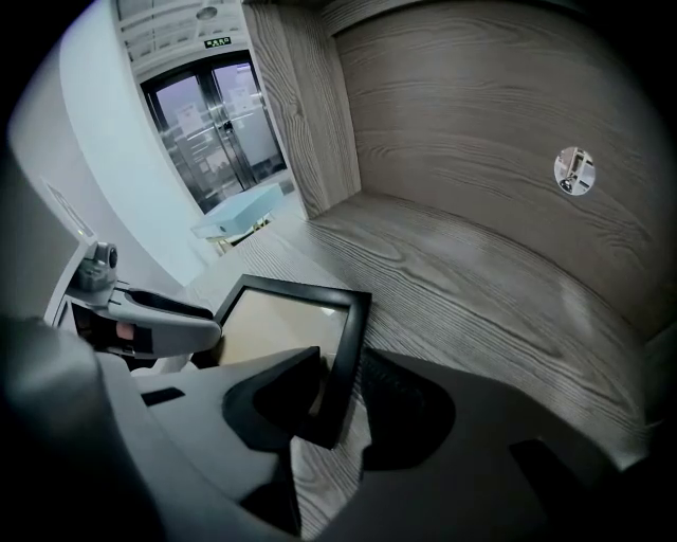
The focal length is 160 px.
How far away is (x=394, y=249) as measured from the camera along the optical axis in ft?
0.583

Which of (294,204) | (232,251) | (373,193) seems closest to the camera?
(232,251)

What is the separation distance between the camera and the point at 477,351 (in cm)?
9.1

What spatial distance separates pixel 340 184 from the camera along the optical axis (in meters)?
0.261

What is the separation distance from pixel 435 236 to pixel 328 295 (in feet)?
0.489

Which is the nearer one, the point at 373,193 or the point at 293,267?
the point at 293,267

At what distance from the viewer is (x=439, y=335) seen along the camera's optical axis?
0.108 m

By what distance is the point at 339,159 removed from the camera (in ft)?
0.765

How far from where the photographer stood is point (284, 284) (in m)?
0.161

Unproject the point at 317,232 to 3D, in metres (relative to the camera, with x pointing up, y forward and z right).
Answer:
(0.056, 0.229, -0.033)

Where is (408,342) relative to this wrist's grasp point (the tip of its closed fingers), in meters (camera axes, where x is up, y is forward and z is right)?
(-0.002, 0.004, 0.059)

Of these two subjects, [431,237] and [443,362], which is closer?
[443,362]

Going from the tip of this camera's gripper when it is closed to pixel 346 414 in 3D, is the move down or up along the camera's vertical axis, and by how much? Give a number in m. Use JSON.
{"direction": "down", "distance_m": 0.042}

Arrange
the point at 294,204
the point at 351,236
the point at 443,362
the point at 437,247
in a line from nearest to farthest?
the point at 443,362 < the point at 437,247 < the point at 351,236 < the point at 294,204

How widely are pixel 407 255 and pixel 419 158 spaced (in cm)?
14.9

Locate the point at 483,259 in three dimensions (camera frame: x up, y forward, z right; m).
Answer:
(0.012, 0.142, 0.159)

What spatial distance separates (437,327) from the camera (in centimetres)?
11.2

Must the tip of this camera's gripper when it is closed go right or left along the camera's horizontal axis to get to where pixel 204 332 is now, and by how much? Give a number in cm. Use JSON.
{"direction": "left", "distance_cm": 10.8}

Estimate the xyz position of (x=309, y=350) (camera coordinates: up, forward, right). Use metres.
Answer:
(-0.052, 0.096, -0.020)

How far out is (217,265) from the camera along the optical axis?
0.229m

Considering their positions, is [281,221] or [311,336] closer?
[311,336]

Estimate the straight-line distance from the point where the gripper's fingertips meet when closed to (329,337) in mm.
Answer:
13

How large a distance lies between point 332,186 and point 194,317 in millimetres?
260

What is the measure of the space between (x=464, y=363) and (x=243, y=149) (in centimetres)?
327.8

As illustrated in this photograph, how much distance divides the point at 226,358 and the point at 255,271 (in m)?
0.111

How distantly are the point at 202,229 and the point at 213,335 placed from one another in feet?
1.805

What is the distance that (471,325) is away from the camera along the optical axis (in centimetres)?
10.5
